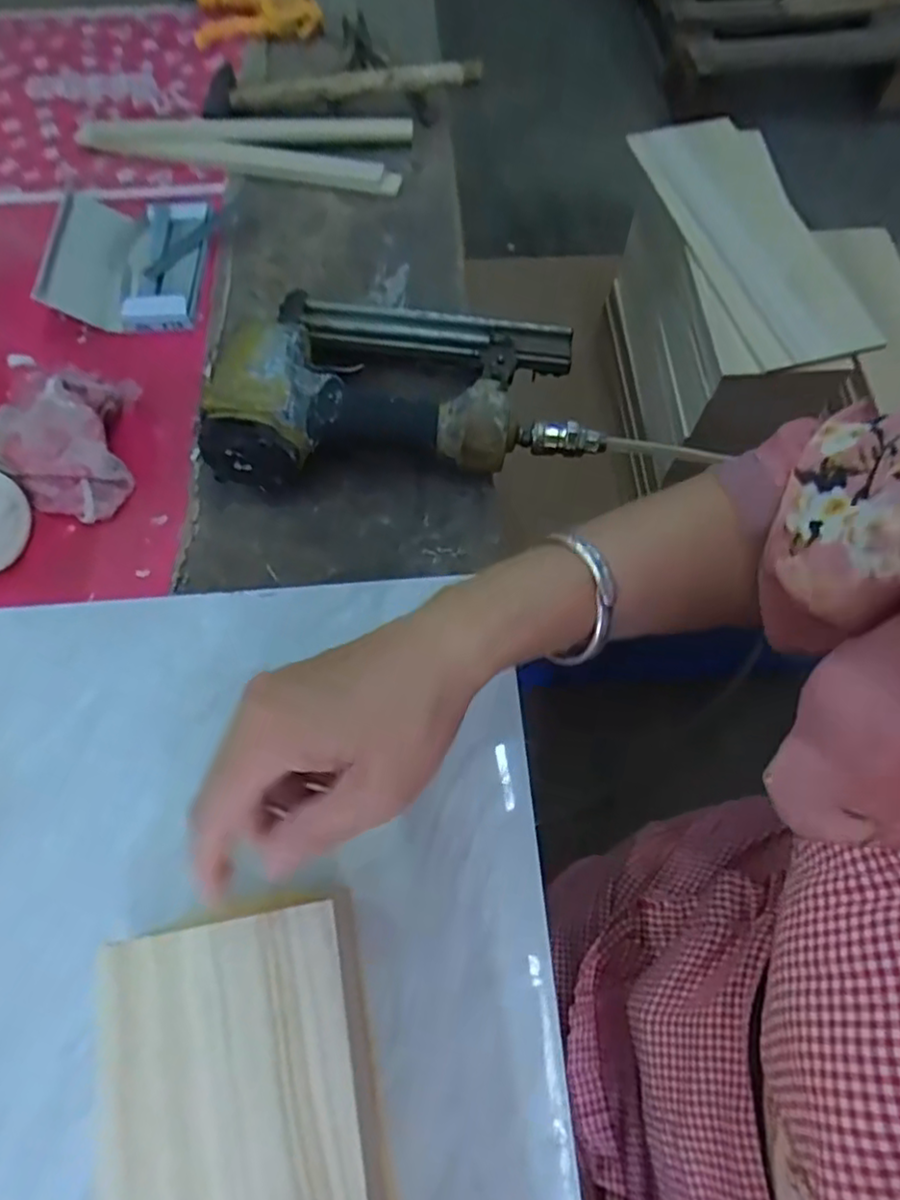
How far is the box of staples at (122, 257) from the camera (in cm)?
53.5
